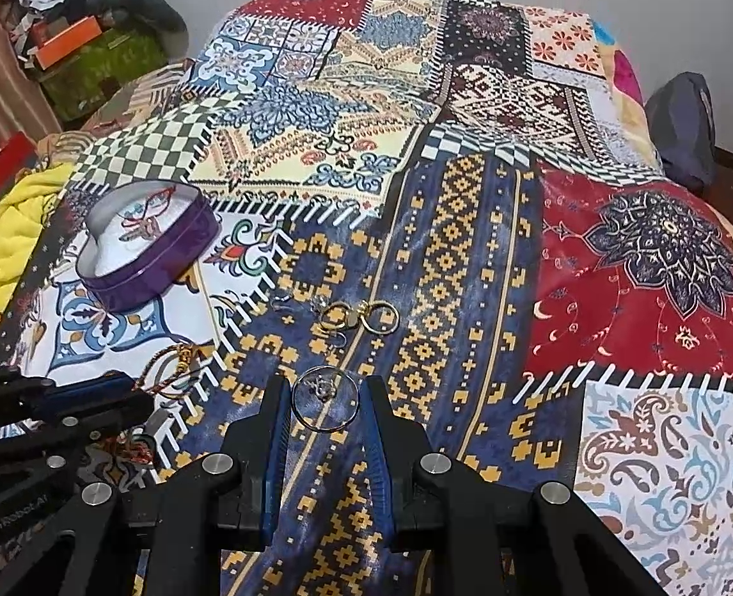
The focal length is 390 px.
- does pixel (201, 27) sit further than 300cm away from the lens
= no
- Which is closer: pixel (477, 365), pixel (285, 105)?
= pixel (477, 365)
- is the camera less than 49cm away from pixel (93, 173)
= yes
